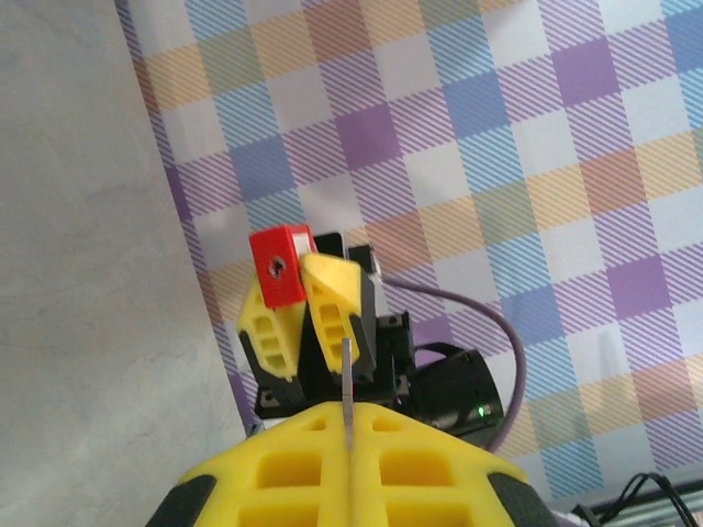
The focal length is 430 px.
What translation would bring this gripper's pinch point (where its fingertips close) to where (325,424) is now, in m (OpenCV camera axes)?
(-0.005, -0.005, -0.010)

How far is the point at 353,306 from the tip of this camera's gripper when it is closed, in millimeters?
123

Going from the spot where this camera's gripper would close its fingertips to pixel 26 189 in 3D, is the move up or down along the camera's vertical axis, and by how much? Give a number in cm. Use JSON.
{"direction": "up", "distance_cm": 9.2}

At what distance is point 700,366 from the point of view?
0.699 meters

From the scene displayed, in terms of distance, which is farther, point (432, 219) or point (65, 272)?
point (432, 219)

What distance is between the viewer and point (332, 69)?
26.74 inches

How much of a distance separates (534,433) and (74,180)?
0.740m

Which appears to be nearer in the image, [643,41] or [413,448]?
[413,448]

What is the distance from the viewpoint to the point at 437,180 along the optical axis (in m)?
0.686

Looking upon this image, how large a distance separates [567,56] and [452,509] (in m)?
0.781

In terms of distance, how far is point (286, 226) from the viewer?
208 mm

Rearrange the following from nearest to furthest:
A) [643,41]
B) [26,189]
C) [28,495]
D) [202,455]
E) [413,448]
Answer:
[413,448], [28,495], [26,189], [202,455], [643,41]

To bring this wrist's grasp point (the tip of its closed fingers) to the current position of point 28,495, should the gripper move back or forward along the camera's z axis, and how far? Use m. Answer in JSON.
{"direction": "forward", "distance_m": 0.159}

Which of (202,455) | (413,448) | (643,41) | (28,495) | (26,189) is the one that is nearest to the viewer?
(413,448)

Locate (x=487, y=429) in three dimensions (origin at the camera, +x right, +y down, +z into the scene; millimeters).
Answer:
(103, 119, 310)

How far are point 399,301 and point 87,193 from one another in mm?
464

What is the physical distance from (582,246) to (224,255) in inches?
22.69

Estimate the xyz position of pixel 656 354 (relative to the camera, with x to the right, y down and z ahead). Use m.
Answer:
(0.509, 0.146, 0.699)

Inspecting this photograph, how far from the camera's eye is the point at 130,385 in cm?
38.1

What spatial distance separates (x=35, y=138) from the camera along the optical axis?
1.143ft

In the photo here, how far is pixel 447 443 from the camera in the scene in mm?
73

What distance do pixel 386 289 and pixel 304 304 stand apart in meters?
0.466

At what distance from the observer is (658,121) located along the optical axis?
670mm

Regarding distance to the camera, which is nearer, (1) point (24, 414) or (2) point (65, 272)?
(1) point (24, 414)

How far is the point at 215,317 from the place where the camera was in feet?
2.306

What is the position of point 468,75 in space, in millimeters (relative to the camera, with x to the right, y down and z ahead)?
(193, -298, 673)

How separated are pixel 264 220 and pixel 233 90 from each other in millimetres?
212
